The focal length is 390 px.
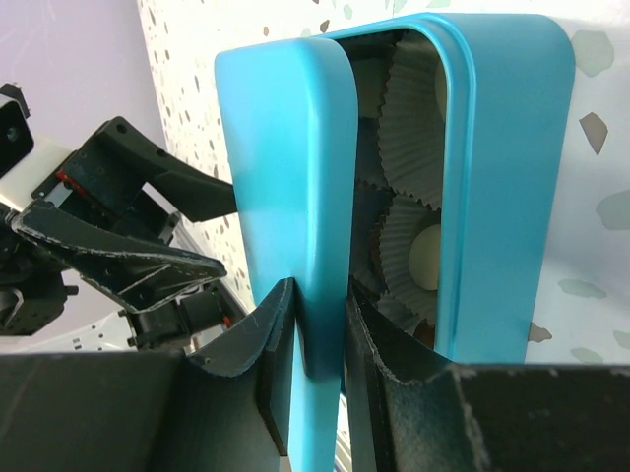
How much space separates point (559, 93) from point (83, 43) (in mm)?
739

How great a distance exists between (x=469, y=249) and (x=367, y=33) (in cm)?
8.6

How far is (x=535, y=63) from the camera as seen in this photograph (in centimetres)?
11.7

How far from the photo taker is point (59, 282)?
13.88 inches

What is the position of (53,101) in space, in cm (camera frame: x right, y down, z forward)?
(-44.8, -23.4, 63.7)

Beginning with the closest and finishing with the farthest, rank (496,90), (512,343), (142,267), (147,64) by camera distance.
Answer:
(496,90) < (512,343) < (142,267) < (147,64)

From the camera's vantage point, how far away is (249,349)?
8.0 centimetres

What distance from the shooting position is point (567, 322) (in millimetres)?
156

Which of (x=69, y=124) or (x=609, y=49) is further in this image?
(x=69, y=124)

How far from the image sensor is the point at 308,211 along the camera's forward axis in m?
0.110

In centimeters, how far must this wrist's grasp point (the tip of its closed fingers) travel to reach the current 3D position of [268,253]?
3.5

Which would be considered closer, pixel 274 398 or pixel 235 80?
pixel 274 398

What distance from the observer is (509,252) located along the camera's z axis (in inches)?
5.45

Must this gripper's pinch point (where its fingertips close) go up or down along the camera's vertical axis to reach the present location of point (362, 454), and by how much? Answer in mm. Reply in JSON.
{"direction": "down", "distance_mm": 32}

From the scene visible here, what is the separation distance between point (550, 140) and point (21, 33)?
755 mm

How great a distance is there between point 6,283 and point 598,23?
1.327 feet

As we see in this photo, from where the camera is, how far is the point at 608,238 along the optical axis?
0.135m

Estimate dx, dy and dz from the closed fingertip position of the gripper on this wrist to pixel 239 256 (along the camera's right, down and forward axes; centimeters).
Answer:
(-11.0, 0.1, 37.1)

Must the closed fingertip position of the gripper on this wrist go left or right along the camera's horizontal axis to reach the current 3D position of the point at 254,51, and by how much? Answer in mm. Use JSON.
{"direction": "left", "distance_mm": 24}

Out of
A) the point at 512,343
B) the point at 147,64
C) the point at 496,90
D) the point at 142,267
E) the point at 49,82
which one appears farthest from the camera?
the point at 147,64

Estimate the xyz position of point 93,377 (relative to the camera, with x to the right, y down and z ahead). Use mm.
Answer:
(-20, 11, 33)

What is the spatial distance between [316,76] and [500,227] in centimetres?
8.0

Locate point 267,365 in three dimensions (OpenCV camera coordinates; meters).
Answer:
(-0.011, 0.025, 0.080)

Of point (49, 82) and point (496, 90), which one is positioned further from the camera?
point (49, 82)

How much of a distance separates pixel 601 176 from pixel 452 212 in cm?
5.7

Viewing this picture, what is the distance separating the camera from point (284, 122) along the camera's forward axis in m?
0.118

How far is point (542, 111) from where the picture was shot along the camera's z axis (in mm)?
124
